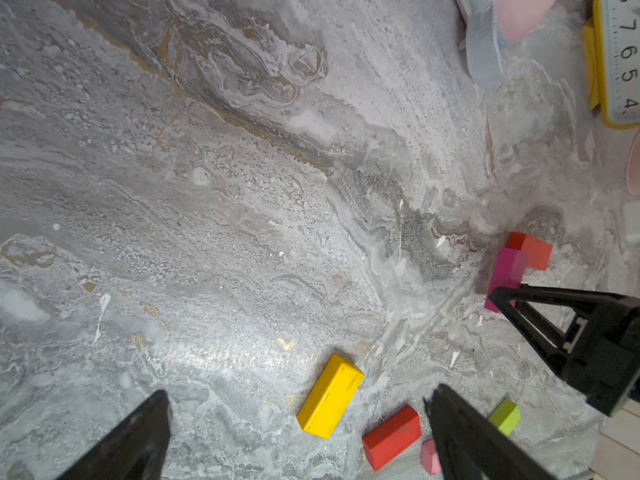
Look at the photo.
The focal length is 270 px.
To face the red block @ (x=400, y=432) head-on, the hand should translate 3.7 inches to the right and 7.1 inches down.
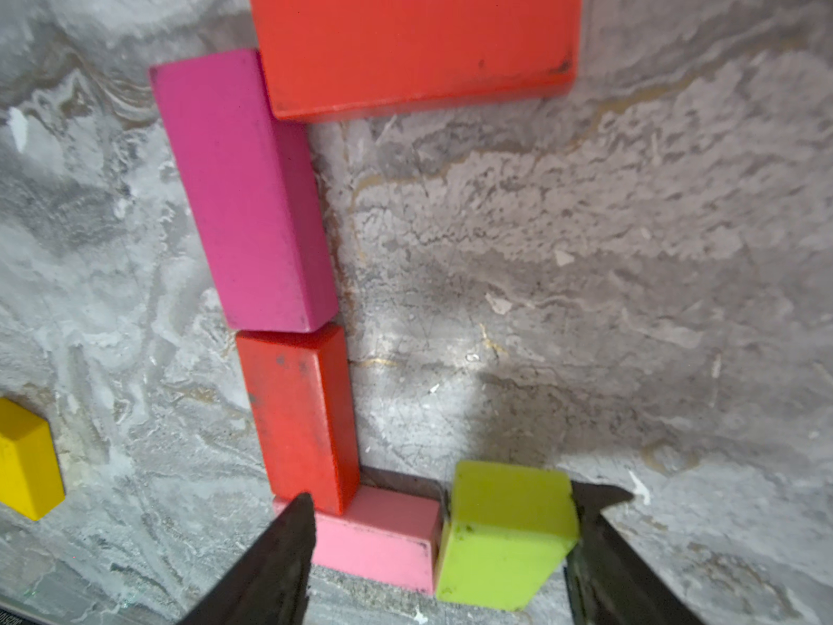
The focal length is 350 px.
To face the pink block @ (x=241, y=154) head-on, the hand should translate 1.8 inches to the left and 3.2 inches up.
